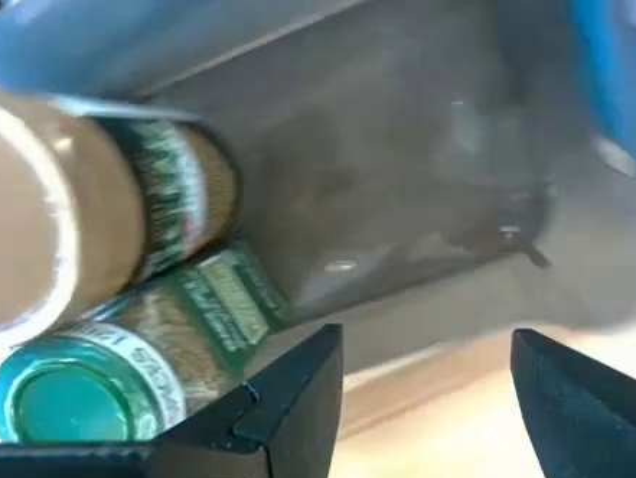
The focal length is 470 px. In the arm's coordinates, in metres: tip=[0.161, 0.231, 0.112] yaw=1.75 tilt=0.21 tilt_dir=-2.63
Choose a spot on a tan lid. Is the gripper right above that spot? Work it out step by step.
Tan lid: at (7, 202)
Where the gripper would land: (425, 270)
Gap right in the picture: about -0.092 m
Gap up in the picture: about 0.034 m
Picture right, in the arm's axes = (cos(yaw), sin(yaw)) = (cos(1.75), sin(1.75)) = (-0.178, 0.984)
Picture up, in the arm's axes = (-sin(yaw), cos(yaw)) = (-0.984, -0.178)
Move = gap right * picture right + gap up * picture up = -0.092 * (-0.178, 0.984) + 0.034 * (-0.984, -0.178) = (-0.017, -0.097) m
Target = tip + move = (0.161, 0.231) + (-0.017, -0.097) = (0.144, 0.134) m
Distance to move = sqrt((-0.017)^2 + (-0.097)^2) = 0.098 m
Lined up (within 0.02 m)? 0.098 >= 0.02, so no
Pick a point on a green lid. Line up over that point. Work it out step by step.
Green lid: at (65, 402)
Where the gripper would land: (425, 270)
Gap right in the picture: about -0.092 m
Gap up in the picture: about -0.016 m
Picture right, in the arm's axes = (cos(yaw), sin(yaw)) = (cos(1.75), sin(1.75)) = (-0.178, 0.984)
Picture up, in the arm's axes = (-sin(yaw), cos(yaw)) = (-0.984, -0.178)
Move = gap right * picture right + gap up * picture up = -0.092 * (-0.178, 0.984) + (-0.016) * (-0.984, -0.178) = (0.032, -0.088) m
Target = tip + move = (0.161, 0.231) + (0.032, -0.088) = (0.193, 0.143) m
Distance to move = sqrt(0.032^2 + (-0.088)^2) = 0.094 m
Lined up already (within 0.02 m)? 0.094 >= 0.02, so no
